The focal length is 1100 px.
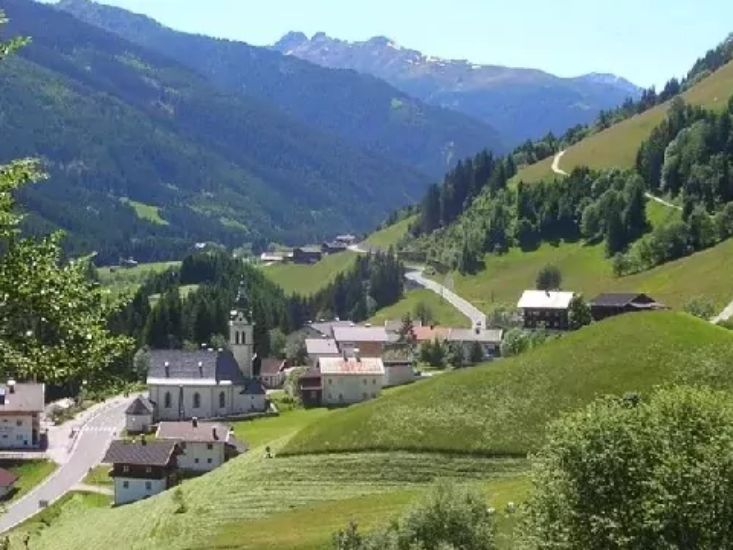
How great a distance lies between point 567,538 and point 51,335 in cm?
2818

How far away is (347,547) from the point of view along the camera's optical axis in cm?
5556

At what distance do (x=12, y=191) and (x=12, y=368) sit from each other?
3.41 meters

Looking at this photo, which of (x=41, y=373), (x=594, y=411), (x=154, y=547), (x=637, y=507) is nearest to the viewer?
(x=41, y=373)

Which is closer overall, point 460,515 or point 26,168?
point 26,168

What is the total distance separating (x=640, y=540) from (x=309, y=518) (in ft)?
136

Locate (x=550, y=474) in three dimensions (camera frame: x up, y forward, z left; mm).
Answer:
(-7992, 44564, -7364)

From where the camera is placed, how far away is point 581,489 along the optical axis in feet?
139

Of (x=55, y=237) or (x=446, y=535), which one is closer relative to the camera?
(x=55, y=237)

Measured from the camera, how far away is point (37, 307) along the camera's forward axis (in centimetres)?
1727

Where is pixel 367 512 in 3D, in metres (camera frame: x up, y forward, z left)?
(-16.08, 74.80, -0.04)

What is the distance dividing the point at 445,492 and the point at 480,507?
2223 millimetres

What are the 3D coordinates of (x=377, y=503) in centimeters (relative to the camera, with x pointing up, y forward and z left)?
(-1615, 7820, -79)

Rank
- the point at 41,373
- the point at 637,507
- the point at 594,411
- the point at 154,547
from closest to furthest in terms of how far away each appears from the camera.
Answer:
1. the point at 41,373
2. the point at 637,507
3. the point at 594,411
4. the point at 154,547

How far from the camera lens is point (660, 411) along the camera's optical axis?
42919 mm

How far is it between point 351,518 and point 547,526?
3136 cm

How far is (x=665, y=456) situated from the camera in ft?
130

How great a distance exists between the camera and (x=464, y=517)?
5304 cm

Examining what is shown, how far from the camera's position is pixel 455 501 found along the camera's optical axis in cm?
5346

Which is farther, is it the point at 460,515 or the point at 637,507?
the point at 460,515

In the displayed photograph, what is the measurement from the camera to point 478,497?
5708cm

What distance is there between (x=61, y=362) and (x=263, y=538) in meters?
56.6

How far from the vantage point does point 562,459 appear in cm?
4348
